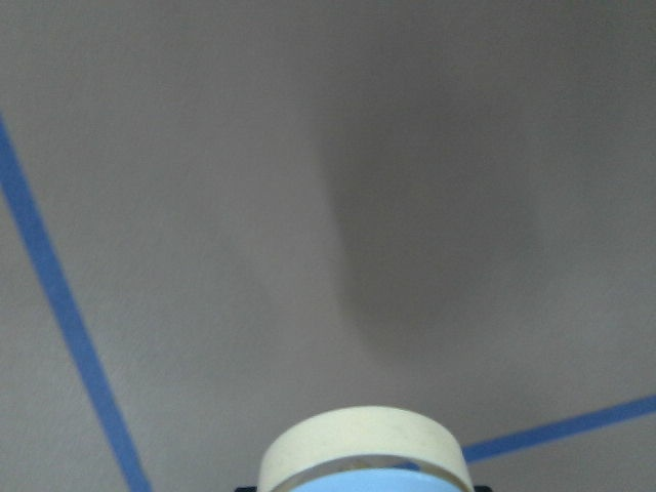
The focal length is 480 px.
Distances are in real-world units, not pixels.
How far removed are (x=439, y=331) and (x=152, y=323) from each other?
0.403ft

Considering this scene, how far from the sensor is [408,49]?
0.564 ft

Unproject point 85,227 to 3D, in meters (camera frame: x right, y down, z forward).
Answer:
(-0.094, -0.008, 0.185)

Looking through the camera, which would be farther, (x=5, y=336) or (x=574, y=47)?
(x=5, y=336)

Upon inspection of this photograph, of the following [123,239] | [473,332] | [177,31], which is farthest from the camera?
[473,332]

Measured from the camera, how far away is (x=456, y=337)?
0.691 ft

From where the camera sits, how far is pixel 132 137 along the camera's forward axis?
0.175 metres

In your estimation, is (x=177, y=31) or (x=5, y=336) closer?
(x=177, y=31)

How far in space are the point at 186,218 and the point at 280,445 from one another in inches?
3.77

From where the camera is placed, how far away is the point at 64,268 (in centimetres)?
19.0

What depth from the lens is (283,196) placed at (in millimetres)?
186

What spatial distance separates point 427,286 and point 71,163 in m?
0.148

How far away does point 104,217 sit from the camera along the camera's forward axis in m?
0.184

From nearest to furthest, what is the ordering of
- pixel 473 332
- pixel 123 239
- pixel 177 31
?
pixel 177 31
pixel 123 239
pixel 473 332

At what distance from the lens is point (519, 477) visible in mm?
236

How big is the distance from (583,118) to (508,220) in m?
0.048

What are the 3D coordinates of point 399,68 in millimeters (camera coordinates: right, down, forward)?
(26, -66, 174)

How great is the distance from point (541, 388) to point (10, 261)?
23.5 centimetres

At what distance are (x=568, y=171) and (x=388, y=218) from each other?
0.074m

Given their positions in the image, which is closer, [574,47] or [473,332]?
[574,47]

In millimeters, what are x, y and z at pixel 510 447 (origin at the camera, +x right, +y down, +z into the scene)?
(88, 96, 230)

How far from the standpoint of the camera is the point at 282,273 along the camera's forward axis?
19.6cm

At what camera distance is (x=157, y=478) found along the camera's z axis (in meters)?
0.222
